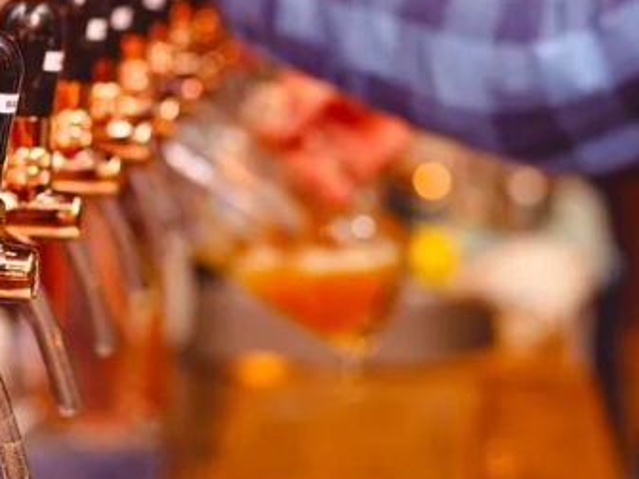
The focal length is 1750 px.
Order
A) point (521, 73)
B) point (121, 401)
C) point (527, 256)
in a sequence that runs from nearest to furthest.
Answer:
point (521, 73)
point (121, 401)
point (527, 256)

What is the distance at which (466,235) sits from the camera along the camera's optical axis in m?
3.65

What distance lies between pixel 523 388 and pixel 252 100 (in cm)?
94

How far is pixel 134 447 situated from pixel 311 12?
79cm

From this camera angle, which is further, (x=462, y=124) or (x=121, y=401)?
(x=121, y=401)

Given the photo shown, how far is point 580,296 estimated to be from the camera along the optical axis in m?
3.42

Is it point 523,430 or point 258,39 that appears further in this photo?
point 523,430

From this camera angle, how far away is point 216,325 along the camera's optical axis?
9.18ft

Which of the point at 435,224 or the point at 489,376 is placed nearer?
the point at 489,376

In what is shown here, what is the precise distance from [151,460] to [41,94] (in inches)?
44.4

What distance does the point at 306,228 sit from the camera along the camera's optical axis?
198cm

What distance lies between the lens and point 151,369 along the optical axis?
2503mm

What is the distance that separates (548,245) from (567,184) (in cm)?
76

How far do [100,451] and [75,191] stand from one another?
1.03 meters

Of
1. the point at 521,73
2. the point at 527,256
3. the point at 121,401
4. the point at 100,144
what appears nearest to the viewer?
the point at 100,144

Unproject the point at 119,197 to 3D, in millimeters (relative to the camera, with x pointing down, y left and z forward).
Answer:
(-33, 159, 1390)

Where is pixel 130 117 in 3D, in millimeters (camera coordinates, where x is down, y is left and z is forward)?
(-87, 135, 1250)

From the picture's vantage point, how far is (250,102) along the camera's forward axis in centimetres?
206

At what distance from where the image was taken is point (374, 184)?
266 cm

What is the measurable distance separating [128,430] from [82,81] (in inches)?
52.5

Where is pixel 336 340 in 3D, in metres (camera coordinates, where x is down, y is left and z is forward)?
(0.12, -0.02, 2.12)

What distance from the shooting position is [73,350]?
2465 mm

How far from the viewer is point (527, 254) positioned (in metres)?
3.41
